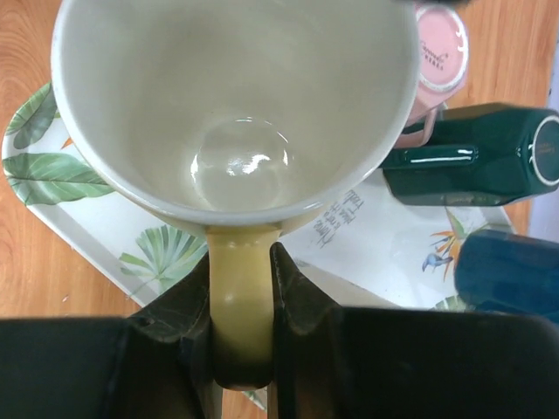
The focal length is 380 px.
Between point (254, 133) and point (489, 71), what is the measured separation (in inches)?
14.34

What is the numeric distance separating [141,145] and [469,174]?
0.25m

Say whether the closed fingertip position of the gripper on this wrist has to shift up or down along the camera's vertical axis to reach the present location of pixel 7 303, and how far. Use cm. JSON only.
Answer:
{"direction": "down", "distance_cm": 4.2}

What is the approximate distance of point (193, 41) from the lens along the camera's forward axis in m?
0.12

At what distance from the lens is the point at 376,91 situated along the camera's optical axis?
0.327 feet

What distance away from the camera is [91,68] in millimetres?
87

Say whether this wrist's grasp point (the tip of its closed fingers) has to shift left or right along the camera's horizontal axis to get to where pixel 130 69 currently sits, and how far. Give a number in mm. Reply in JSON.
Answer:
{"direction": "left", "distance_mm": 24}

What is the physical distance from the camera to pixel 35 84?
0.715 feet

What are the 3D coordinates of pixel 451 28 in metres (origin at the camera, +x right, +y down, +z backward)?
(0.095, -0.101, -0.216)

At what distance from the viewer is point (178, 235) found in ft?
0.87

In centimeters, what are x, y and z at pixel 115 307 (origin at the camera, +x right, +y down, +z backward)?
(-11.5, 6.9, -25.3)

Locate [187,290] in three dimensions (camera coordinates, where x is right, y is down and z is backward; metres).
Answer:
(-0.024, 0.021, -0.094)

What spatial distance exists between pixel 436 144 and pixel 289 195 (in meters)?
0.18

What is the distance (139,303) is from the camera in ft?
0.79

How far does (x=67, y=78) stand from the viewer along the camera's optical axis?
77mm

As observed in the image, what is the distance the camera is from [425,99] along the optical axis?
0.702ft

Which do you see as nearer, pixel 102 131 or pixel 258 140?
pixel 102 131

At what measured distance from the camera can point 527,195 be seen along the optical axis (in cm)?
27.1

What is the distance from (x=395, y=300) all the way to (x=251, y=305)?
315mm

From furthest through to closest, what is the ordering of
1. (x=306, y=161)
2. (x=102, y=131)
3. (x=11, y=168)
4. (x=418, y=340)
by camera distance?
(x=11, y=168) → (x=306, y=161) → (x=102, y=131) → (x=418, y=340)

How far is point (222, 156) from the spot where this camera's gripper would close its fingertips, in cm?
4.3

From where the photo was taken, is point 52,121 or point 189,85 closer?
point 189,85

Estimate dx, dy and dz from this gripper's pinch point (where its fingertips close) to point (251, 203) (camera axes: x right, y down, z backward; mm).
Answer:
(7, -20, -14)

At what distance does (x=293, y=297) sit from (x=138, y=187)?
0.04 m

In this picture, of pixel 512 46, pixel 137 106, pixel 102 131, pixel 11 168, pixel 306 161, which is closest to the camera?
pixel 102 131
